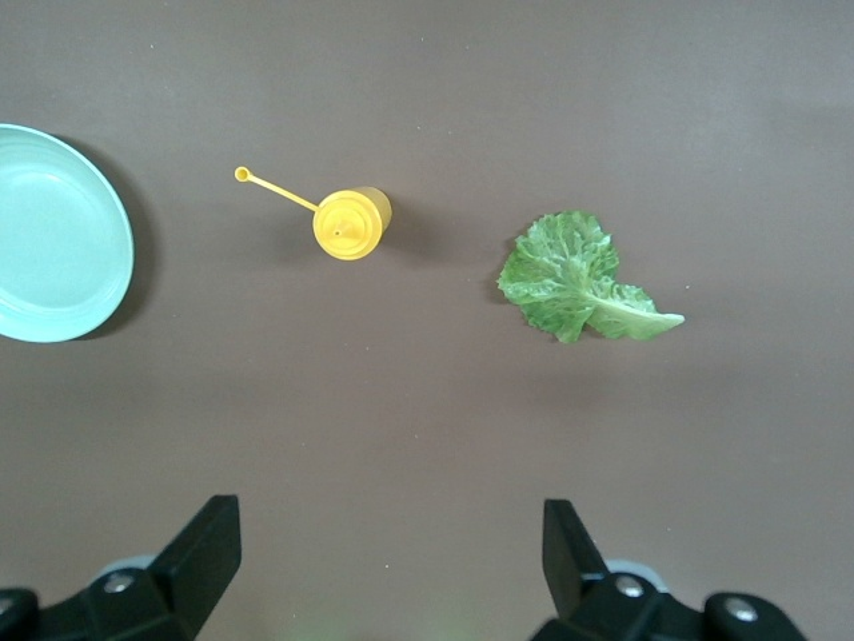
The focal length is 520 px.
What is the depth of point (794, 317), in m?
0.520
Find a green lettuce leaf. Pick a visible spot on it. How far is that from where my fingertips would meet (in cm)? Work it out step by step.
Where the fingertips would meet: pixel (396, 510), depth ≈ 16.4 cm
Green lettuce leaf: pixel (558, 274), depth ≈ 49.0 cm
Ahead = object depth − fingertip depth = 49.0 − 16.4 = 32.6 cm
Right of the fingertips ≈ 13.2 cm
Down from the fingertips ≈ -10.6 cm
Total distance = √(ahead² + right² + down²) = √(32.6² + 13.2² + (-10.6)²) = 36.7 cm
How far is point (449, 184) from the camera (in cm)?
48.4
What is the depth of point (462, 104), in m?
0.464
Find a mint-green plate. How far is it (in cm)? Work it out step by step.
Pixel: (67, 239)
Edges: (66, 144), (66, 339)
Apparent span = 339 − 144 = 195 px
Actual span ≈ 18.2 cm
Distance = focal length × actual span ÷ apparent span = 520 × 18.2 ÷ 195 = 48.5 cm
